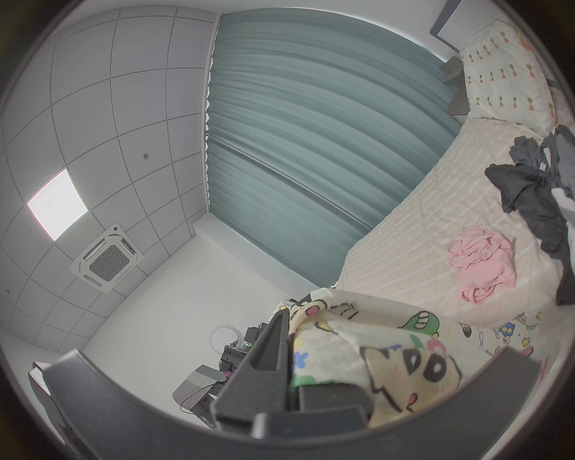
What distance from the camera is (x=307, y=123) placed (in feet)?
4.145

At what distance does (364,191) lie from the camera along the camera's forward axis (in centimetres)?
138.8

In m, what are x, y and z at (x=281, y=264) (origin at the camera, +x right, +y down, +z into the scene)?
(-0.111, 0.649, 2.878)

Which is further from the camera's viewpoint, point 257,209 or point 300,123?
point 257,209

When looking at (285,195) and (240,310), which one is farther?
(240,310)

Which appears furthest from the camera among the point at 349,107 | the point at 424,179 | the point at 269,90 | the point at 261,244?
the point at 261,244

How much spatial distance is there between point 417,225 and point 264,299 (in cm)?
263.2

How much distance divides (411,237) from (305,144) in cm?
122.4

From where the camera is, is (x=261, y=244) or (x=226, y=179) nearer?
(x=226, y=179)

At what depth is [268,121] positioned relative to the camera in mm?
1416

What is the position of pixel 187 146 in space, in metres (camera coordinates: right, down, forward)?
(-1.414, -1.183, 1.789)

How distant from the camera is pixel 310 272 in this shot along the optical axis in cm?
263.5

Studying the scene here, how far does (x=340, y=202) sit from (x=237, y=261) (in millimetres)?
2057

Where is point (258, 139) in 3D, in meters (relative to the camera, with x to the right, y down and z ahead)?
(-0.320, -1.034, 1.596)

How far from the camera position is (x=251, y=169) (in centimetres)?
192.3

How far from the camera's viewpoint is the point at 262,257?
2.869 meters

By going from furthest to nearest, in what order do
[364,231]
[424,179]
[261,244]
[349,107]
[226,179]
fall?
[261,244]
[226,179]
[364,231]
[349,107]
[424,179]

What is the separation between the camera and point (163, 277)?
2.384 m

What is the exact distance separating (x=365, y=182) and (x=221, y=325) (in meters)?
2.904

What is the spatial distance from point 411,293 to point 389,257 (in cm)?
36.9

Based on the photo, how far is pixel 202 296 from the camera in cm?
242.5

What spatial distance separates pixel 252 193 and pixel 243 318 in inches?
82.20

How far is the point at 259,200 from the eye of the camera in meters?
2.177
